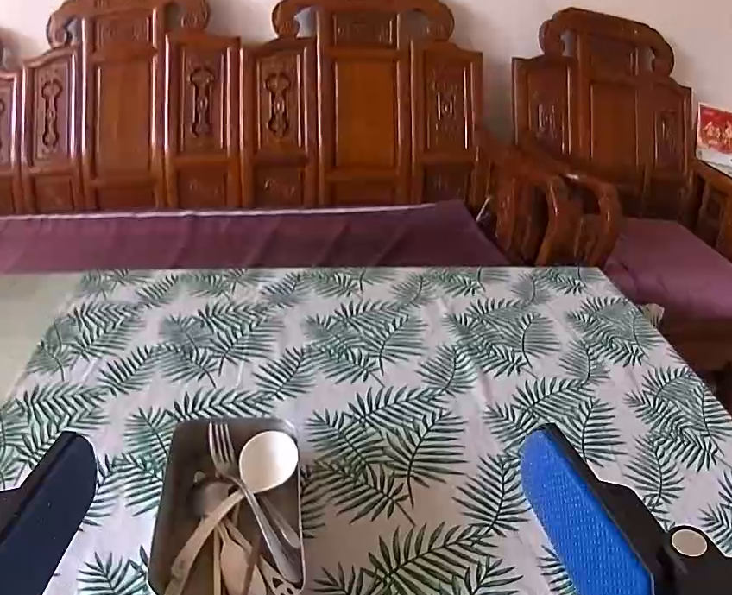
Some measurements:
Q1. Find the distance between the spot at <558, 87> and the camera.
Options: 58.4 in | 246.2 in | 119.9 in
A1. 58.4 in

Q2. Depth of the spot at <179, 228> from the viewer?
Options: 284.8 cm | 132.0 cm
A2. 132.0 cm

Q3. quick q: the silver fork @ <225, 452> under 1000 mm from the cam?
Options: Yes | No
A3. Yes

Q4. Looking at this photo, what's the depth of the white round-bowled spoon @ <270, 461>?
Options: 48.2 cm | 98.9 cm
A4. 48.2 cm

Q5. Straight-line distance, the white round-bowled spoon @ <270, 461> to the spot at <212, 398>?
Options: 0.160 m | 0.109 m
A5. 0.160 m

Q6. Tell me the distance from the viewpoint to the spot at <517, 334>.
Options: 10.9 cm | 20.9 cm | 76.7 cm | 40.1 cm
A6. 76.7 cm

